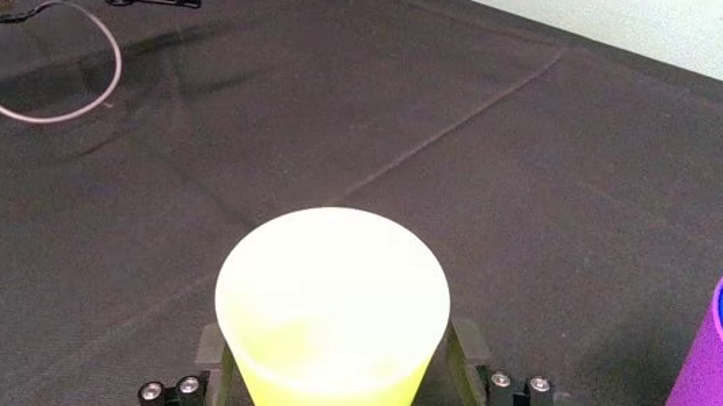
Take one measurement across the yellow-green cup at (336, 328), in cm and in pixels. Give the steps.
Real span: about 6.0 cm
Endpoints: (227, 339), (448, 317)
Span in pixels = sqrt((448 - 227)^2 + (339 - 317)^2) = 222 px
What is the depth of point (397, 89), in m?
0.396
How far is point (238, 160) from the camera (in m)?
0.334
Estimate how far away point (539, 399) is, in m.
0.145
